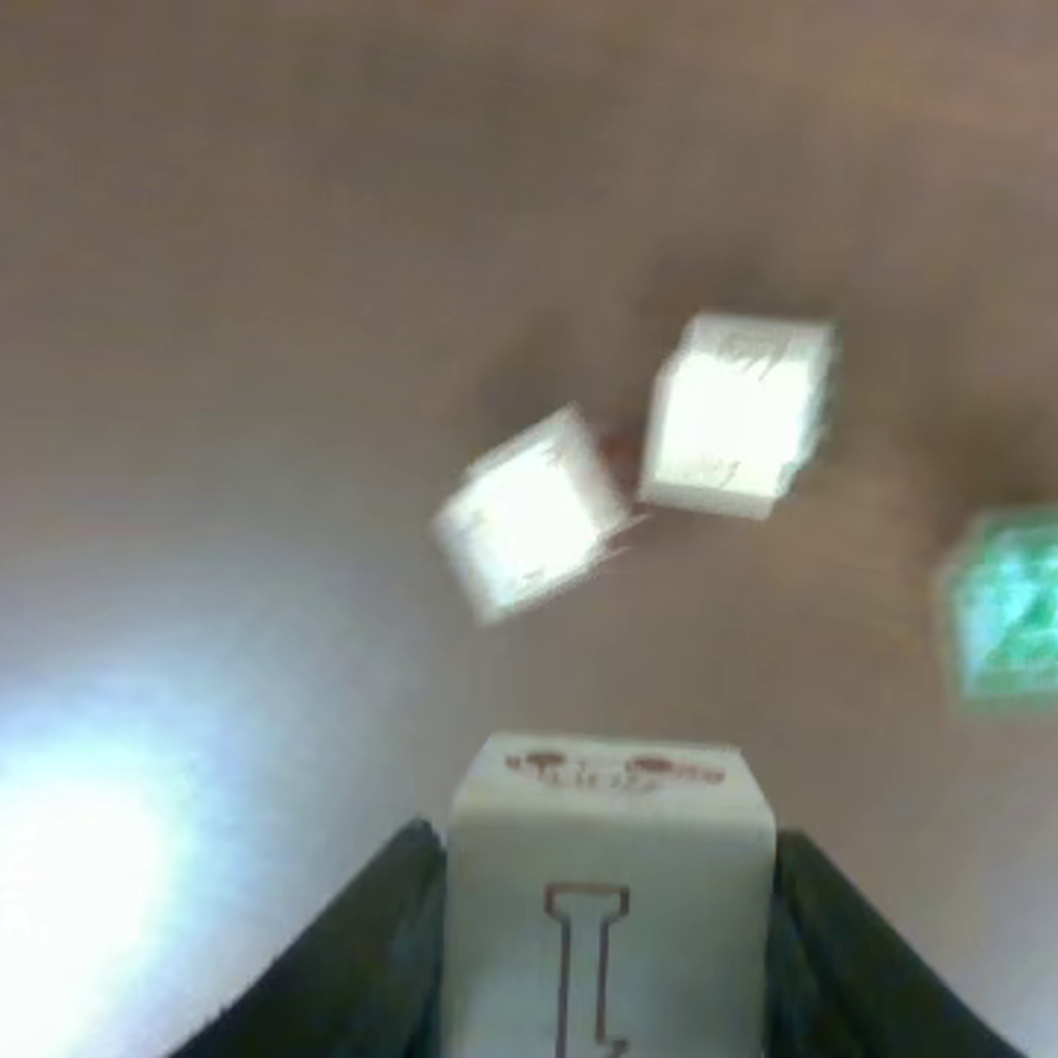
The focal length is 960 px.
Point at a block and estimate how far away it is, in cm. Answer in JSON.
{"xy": [736, 421], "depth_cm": 20.9}
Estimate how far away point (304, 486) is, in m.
0.277
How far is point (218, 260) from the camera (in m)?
0.283
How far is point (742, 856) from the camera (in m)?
0.085
